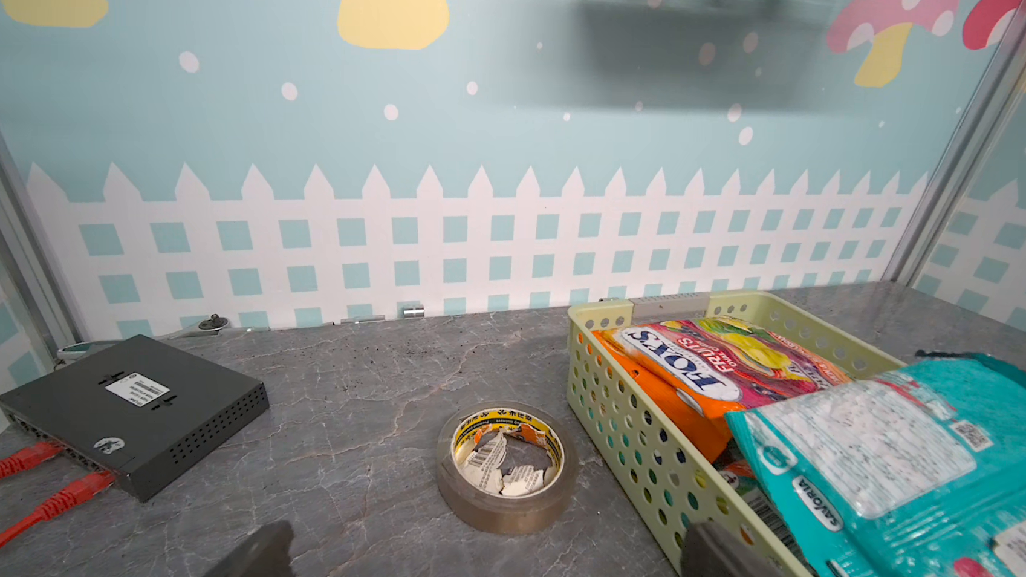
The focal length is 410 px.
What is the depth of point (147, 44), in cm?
35.6
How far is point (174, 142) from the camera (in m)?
0.391
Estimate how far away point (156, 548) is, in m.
0.237
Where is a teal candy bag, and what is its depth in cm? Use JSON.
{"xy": [905, 468], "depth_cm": 17.2}
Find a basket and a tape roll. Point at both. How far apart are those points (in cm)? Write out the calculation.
Basket: pixel (679, 493), depth: about 22.3 cm
Tape roll: pixel (506, 516), depth: about 24.6 cm
Offset in the image plane: about 9.6 cm
Depth offset = 24.6 - 22.3 = 2.3 cm
Straight-line distance = sqrt(offset in the image plane^2 + depth offset^2) = sqrt(9.6^2 + 2.3^2) = 9.9 cm
